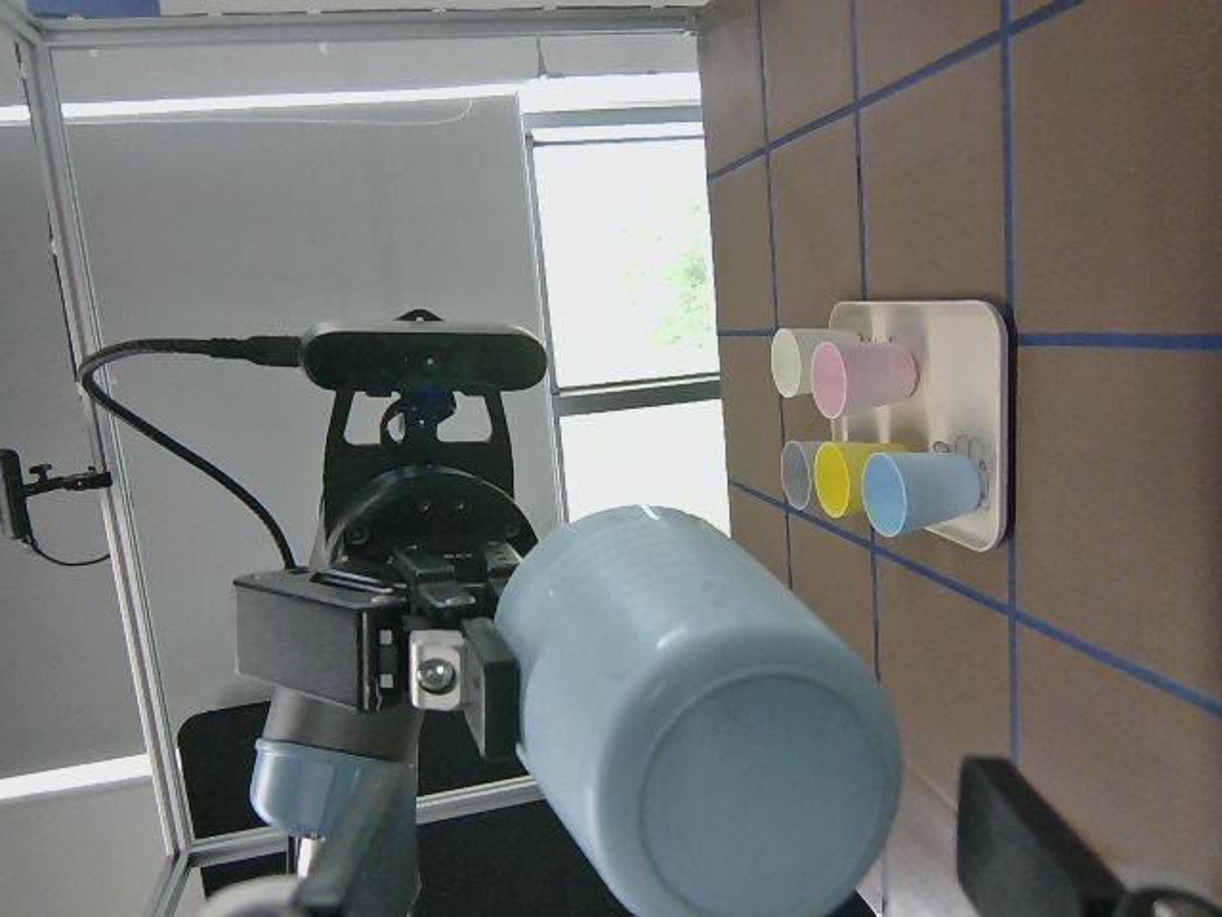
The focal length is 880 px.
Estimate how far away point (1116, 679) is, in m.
0.666
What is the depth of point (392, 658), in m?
0.221
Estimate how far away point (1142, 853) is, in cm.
66.0
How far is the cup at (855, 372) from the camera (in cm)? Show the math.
Actual size ≈ 10.0 cm
Endpoints: (812, 385), (911, 356)
Apparent size = √((911 − 812)² + (385 − 356)²) = 103 px
Distance = focal length × actual size ÷ apparent size = 880 × 10.0 ÷ 103 = 85.4 cm
